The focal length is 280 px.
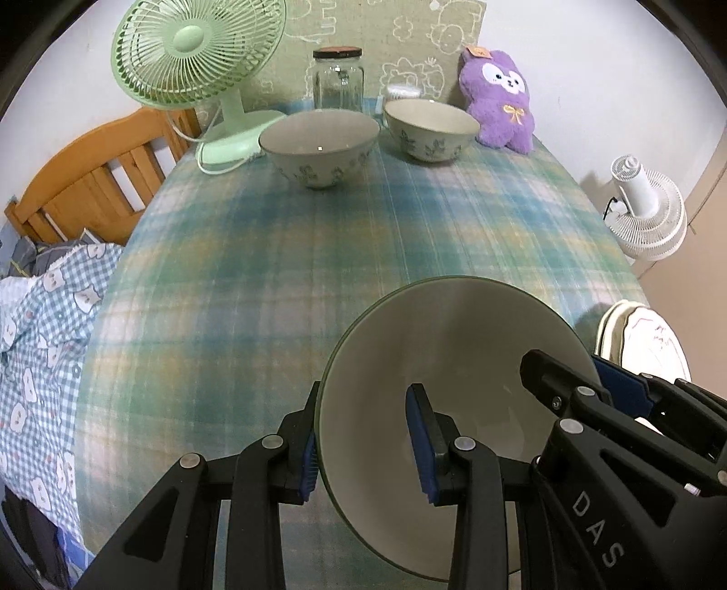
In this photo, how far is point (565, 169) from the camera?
15.05 inches

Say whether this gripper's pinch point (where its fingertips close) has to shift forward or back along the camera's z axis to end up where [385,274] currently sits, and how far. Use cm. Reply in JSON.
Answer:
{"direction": "forward", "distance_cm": 10.7}

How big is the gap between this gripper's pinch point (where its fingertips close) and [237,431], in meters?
0.11

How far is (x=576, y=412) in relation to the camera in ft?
0.21

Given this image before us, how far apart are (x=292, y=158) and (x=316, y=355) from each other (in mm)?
174

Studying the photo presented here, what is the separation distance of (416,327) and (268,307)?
0.14 m

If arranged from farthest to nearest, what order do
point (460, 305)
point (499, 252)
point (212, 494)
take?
point (499, 252) → point (460, 305) → point (212, 494)

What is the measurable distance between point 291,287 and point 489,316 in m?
0.16

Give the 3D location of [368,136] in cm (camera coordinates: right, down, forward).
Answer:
(0.3, -19.1, 25.3)

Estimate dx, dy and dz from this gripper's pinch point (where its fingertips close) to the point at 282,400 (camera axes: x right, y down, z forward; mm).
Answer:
(-59, 25, 54)

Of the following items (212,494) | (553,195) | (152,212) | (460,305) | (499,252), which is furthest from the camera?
(553,195)

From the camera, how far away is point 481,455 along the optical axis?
0.07m

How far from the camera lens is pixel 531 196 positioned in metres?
0.32

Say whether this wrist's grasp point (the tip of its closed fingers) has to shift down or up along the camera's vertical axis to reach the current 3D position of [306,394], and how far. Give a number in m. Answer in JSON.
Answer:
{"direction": "down", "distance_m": 0.020}

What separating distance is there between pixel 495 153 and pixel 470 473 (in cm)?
47.8

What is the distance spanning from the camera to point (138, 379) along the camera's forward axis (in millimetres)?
180

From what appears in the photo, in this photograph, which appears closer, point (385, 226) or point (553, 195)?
point (385, 226)

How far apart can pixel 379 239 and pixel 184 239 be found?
0.21 metres

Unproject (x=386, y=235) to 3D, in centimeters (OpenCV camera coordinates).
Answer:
(2.0, -7.8, 26.0)

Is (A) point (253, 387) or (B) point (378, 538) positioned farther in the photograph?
(A) point (253, 387)

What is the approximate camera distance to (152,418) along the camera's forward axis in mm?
167

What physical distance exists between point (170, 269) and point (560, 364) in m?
0.33

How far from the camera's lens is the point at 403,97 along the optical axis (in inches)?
12.71

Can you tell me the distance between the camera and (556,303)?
23.2 centimetres

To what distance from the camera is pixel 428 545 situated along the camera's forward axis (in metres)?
0.08

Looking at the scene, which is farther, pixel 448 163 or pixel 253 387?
pixel 448 163

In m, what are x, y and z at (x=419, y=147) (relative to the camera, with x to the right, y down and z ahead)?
(0.063, -0.200, 0.283)
